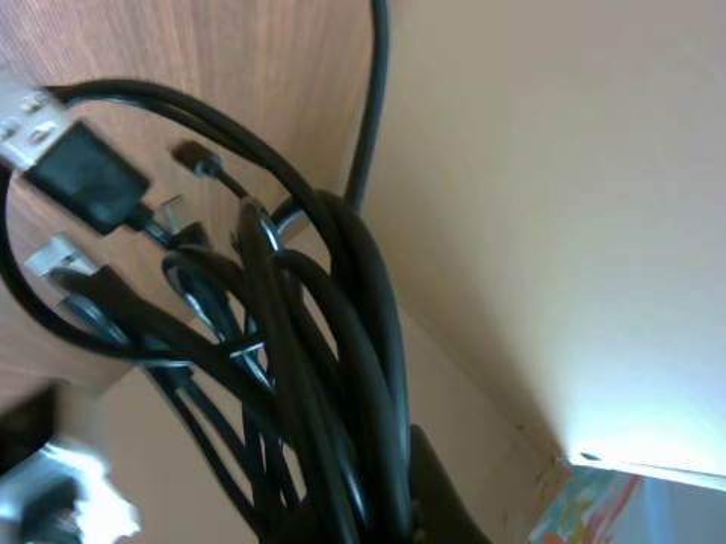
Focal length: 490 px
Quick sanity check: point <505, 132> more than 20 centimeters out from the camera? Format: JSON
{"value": true}
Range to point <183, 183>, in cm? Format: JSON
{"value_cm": 48.6}
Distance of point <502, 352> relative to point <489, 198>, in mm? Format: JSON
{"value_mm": 361}
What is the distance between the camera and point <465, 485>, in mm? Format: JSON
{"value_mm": 936}
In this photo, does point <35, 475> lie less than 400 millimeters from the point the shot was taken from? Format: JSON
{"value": true}
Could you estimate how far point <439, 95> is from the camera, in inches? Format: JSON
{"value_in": 21.9}
